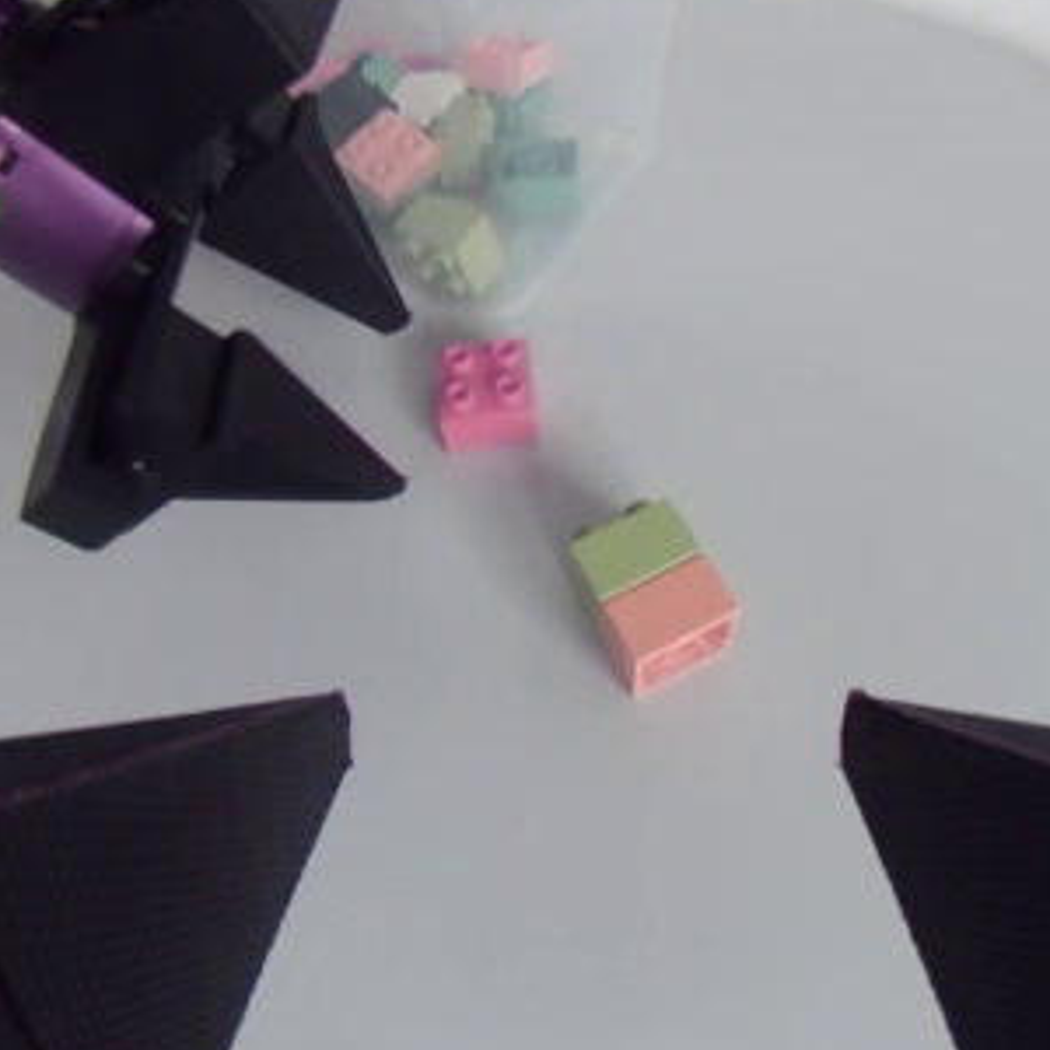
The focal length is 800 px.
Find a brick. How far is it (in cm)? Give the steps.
Pixel: (484, 390)
Opposite edges: (479, 346), (490, 447)
Size in pixels = √((490 - 479)² + (447 - 346)²) = 102 px
Physical size ≈ 3.4 cm
Depth = focal length × physical size / size in pixels = 800 × 3.4 / 102 = 26.7 cm
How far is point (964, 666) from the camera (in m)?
0.23
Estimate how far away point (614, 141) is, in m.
0.30
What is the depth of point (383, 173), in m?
0.24
